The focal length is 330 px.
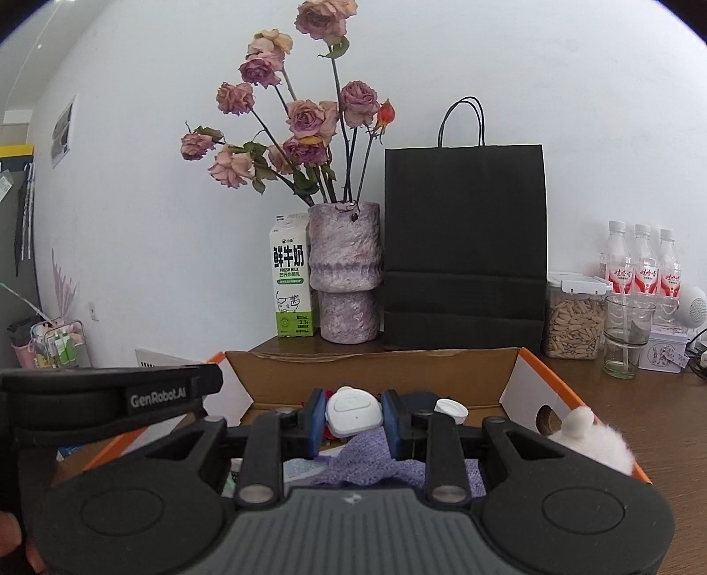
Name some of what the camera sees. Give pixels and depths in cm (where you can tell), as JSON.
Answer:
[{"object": "lilac knitted cloth", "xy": [376, 465]}, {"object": "drinking glass", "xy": [628, 336]}, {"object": "white fluffy toy", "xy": [592, 442], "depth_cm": 10.6}]

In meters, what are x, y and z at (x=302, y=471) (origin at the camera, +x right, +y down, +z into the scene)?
(-0.028, 0.082, 0.162)

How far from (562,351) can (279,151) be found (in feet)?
1.94

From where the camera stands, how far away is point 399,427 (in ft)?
0.33

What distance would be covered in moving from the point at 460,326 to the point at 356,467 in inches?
15.15

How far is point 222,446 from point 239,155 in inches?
19.51

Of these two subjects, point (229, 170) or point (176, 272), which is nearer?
point (229, 170)

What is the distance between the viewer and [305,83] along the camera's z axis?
57.4 centimetres

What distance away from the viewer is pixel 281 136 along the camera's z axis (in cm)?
62.4

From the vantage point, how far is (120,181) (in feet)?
2.88

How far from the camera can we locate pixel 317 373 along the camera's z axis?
1.119 ft

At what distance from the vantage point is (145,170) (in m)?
0.81

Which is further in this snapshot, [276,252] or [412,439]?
[276,252]

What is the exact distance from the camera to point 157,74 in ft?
2.33

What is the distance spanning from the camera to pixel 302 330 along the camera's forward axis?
2.038ft

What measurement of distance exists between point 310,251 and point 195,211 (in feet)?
1.39

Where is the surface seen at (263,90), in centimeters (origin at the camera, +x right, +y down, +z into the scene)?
(-21.0, -53.1, 60.3)

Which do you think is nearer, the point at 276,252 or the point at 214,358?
the point at 214,358
